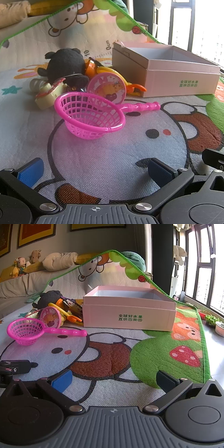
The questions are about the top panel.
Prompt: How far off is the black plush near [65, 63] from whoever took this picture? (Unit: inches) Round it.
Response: About 11 inches

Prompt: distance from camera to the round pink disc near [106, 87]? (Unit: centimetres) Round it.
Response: About 23 centimetres

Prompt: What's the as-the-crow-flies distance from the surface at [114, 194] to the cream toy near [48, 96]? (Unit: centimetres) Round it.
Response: About 16 centimetres

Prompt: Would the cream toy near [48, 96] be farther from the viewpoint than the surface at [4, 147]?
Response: Yes

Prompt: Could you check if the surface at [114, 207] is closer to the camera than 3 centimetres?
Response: No

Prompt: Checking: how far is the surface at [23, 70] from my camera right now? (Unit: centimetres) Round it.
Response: About 40 centimetres

